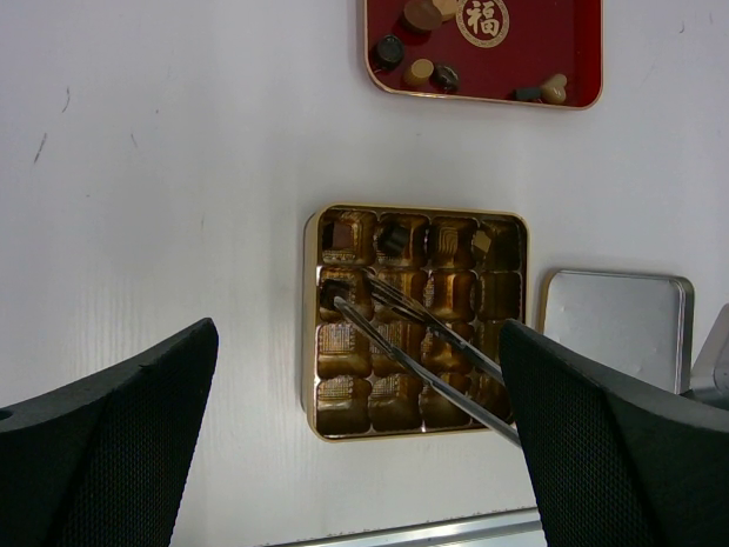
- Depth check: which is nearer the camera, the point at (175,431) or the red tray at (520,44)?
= point at (175,431)
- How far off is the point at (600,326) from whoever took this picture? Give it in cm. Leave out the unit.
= 46.6
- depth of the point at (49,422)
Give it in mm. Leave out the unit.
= 72
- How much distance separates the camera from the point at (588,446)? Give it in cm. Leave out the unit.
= 9.2
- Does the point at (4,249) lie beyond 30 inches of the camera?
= No
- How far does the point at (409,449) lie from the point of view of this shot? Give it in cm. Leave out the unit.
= 41.8
